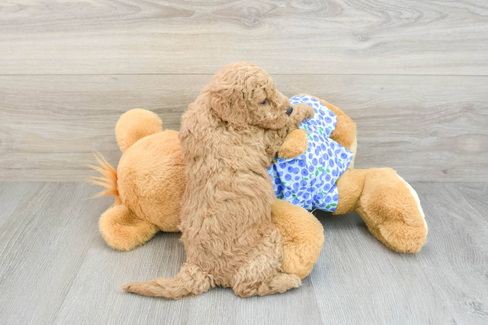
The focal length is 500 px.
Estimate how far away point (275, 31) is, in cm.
75.3
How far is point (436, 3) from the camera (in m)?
0.74
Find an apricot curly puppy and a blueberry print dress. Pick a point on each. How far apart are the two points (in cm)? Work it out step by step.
Apricot curly puppy: pixel (232, 188), depth: about 59.3 cm
Blueberry print dress: pixel (312, 163), depth: about 64.4 cm
Difference across the image: about 10.7 cm
Depth difference = 64.4 - 59.3 = 5.1 cm
Straight-line distance = sqrt(difference across the image^2 + depth difference^2) = sqrt(10.7^2 + 5.1^2) = 11.9 cm
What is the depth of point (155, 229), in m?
0.72
